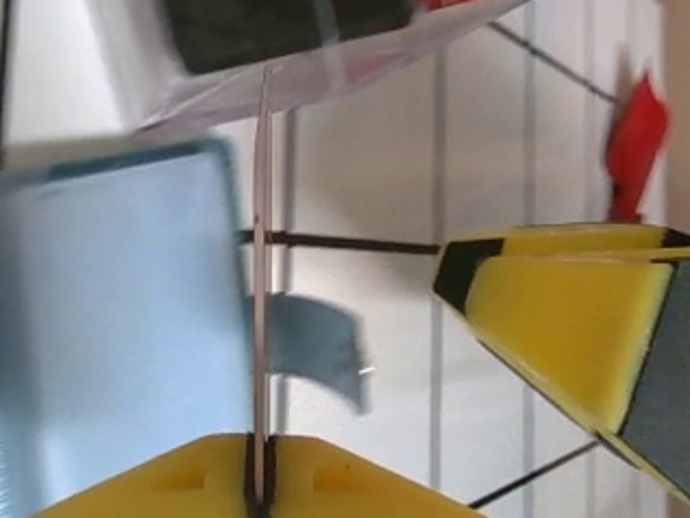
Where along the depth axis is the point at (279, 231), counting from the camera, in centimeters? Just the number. 24.2
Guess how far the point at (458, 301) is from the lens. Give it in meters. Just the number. 0.213
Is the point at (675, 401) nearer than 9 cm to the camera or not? No.
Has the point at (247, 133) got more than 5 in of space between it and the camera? Yes.
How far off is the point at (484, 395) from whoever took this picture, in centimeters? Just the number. 37.0
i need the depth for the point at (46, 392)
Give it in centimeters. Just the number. 16.1
